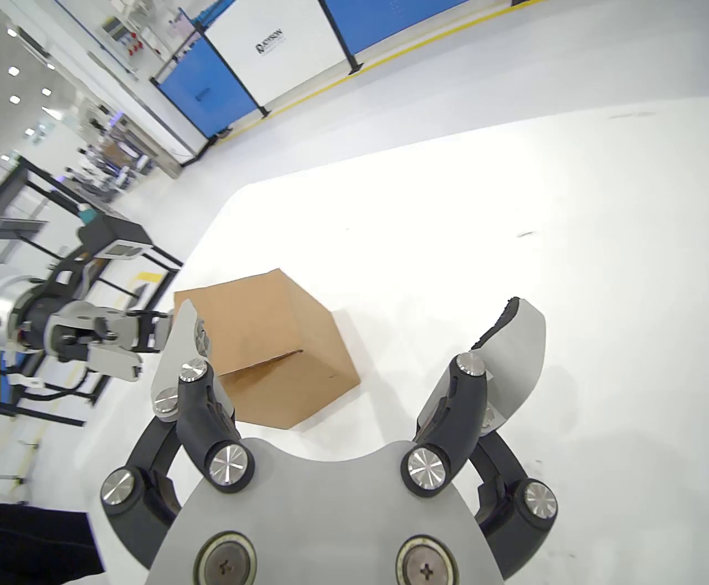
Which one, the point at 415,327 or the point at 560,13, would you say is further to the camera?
the point at 560,13

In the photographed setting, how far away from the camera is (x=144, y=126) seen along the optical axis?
3.26 meters

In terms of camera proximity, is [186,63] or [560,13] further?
[186,63]

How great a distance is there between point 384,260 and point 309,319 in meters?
0.11

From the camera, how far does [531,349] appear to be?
0.256ft

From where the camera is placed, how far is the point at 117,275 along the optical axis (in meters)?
2.47

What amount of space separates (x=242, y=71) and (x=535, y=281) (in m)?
3.56

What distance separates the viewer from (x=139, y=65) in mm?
2929

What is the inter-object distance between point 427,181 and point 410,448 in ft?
0.93

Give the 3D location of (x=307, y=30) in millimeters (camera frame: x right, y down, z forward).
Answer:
(-287, -2232, 2243)

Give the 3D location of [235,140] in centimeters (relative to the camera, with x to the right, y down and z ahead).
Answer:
(-129.9, -175.9, 326.6)

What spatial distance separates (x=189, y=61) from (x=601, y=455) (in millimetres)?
4025

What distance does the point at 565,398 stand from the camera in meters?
0.14

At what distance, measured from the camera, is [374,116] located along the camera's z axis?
1778 millimetres

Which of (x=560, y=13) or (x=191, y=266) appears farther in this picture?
(x=560, y=13)

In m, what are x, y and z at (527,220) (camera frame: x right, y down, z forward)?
(0.151, -0.050, 0.206)

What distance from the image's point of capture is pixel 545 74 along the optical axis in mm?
1143

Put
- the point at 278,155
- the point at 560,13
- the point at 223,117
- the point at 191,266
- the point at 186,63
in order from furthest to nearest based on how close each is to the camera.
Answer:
the point at 223,117
the point at 186,63
the point at 278,155
the point at 560,13
the point at 191,266

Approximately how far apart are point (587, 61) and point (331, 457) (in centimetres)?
180.2

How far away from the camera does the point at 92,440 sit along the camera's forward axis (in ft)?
1.32

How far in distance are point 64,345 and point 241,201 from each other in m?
0.40

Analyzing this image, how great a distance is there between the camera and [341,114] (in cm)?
206.9

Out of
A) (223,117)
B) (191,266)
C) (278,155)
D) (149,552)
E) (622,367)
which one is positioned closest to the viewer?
(149,552)
